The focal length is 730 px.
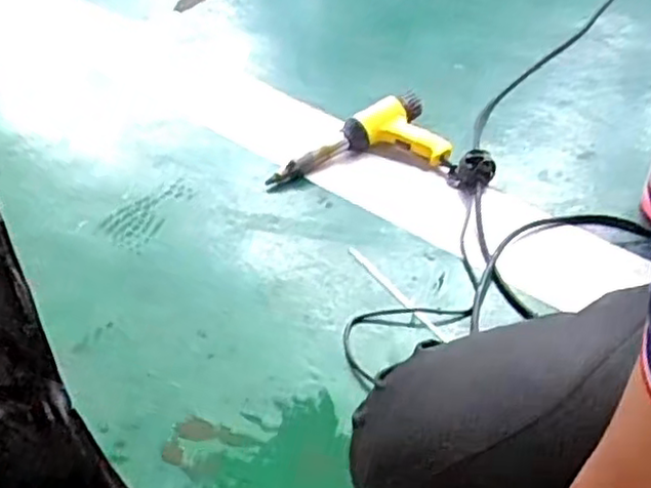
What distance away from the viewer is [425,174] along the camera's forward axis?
118.7 cm

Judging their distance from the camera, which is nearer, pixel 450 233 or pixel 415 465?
pixel 415 465

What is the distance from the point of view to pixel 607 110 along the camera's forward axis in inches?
50.83

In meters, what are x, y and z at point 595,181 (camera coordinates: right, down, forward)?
(0.423, -0.097, 1.141)

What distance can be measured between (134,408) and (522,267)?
55.4cm

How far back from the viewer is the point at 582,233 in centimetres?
105.2

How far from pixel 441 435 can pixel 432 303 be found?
575 mm

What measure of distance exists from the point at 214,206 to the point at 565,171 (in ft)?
1.824

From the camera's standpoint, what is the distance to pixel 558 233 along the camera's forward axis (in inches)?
41.41

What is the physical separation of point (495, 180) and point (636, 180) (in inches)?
8.70

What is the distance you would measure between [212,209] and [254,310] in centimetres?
22.2

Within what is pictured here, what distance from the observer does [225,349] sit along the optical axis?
0.937m

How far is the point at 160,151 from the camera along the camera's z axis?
1.261 m

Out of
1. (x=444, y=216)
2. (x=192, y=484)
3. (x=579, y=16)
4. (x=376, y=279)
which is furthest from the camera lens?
(x=579, y=16)

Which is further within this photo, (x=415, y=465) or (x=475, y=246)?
(x=475, y=246)

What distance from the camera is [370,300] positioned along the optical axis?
3.209 feet

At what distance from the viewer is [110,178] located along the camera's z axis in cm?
121.0

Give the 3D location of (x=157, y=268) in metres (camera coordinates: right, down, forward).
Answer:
(-0.242, 0.035, 1.063)

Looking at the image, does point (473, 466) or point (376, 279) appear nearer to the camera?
point (473, 466)

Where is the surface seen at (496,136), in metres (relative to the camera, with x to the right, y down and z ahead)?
(0.290, -0.181, 1.234)

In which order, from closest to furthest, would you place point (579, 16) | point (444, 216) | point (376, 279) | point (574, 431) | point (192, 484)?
1. point (574, 431)
2. point (192, 484)
3. point (376, 279)
4. point (444, 216)
5. point (579, 16)

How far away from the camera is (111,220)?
1.146m

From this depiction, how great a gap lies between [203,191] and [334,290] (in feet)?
0.984
